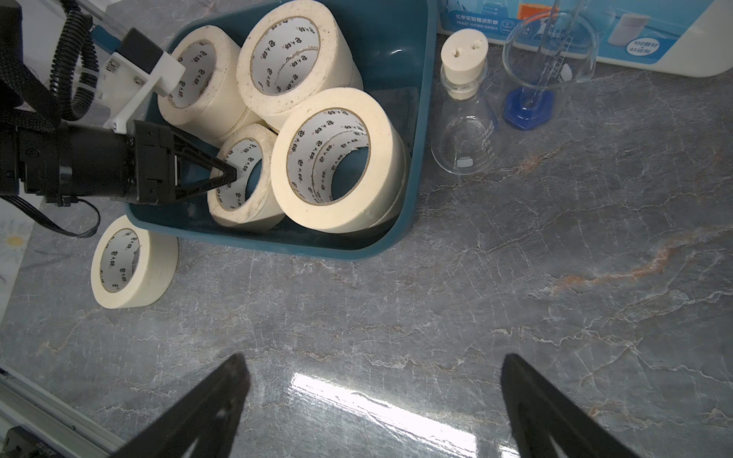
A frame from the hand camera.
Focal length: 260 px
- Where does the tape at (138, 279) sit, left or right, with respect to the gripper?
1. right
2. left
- 2. left
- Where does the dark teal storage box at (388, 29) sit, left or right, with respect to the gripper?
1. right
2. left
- 1. right
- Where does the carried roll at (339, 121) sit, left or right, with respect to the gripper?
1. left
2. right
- 1. left
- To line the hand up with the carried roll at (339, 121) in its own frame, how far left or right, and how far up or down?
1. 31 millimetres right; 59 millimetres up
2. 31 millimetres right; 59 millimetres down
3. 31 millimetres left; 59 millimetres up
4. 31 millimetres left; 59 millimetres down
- 3. 31 millimetres left; 59 millimetres up
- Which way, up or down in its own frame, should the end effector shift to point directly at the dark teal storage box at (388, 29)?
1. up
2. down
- 1. up
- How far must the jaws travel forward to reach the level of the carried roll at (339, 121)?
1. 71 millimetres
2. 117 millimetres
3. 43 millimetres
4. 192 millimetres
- 4. 192 millimetres
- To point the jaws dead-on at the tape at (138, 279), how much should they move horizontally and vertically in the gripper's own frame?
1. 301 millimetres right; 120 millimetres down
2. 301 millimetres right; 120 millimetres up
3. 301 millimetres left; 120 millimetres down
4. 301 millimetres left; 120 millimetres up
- 3. 301 millimetres left; 120 millimetres down
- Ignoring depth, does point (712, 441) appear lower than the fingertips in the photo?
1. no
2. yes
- 2. yes
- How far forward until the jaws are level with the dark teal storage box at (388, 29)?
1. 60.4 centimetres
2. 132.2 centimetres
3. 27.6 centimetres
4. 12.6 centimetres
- 3. 27.6 centimetres
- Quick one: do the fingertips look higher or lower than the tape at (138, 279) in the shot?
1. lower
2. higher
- 1. lower
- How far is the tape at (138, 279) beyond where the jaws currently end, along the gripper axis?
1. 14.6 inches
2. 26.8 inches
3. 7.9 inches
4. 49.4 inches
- 3. 7.9 inches
